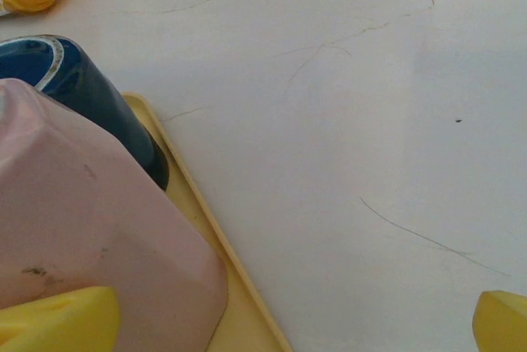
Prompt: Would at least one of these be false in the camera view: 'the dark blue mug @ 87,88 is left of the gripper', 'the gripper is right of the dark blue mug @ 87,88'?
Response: No.

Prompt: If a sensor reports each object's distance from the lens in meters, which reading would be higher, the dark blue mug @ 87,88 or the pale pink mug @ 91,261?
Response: The dark blue mug.

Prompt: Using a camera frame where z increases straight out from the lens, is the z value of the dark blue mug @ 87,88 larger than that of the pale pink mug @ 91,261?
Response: Yes.

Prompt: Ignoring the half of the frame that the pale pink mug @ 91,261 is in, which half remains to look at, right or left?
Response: Right.

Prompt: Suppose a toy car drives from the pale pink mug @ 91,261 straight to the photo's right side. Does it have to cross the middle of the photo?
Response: Yes.

